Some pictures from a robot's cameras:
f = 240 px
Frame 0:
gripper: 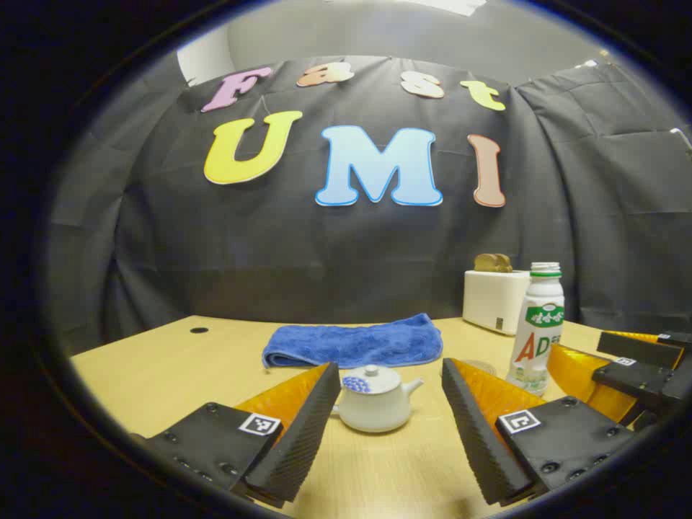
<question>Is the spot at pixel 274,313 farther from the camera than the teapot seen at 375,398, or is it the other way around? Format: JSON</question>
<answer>{"result": "spot at pixel 274,313"}</answer>
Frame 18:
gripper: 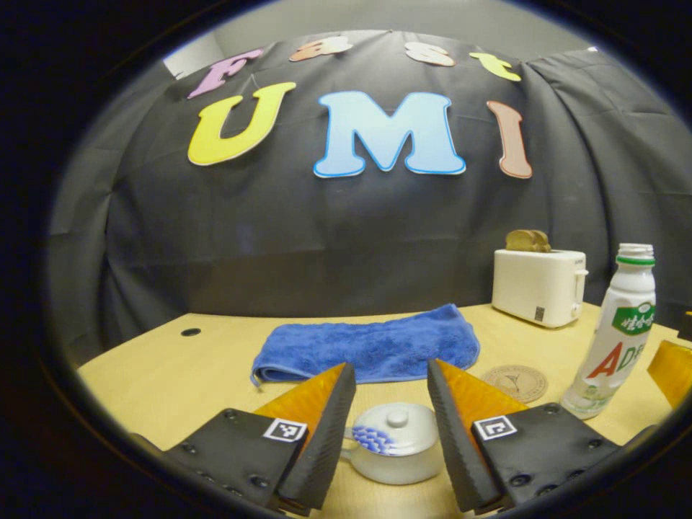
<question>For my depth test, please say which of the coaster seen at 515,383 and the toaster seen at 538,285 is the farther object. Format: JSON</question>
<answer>{"result": "toaster"}</answer>
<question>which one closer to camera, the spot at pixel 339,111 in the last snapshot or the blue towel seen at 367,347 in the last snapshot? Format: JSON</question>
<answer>{"result": "blue towel seen at 367,347 in the last snapshot"}</answer>
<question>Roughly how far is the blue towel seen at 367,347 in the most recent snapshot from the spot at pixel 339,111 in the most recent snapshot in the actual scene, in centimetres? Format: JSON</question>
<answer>{"result_cm": 67.6}</answer>
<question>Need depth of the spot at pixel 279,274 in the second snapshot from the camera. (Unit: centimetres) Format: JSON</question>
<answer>{"result_cm": 61.0}</answer>
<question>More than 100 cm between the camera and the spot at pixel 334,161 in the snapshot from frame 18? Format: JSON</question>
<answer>{"result": false}</answer>
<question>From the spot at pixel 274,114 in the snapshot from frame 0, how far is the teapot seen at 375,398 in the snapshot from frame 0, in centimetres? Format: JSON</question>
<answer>{"result_cm": 97.4}</answer>
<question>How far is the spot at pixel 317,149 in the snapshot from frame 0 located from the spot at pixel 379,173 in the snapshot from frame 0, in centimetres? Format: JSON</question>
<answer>{"result_cm": 23.4}</answer>
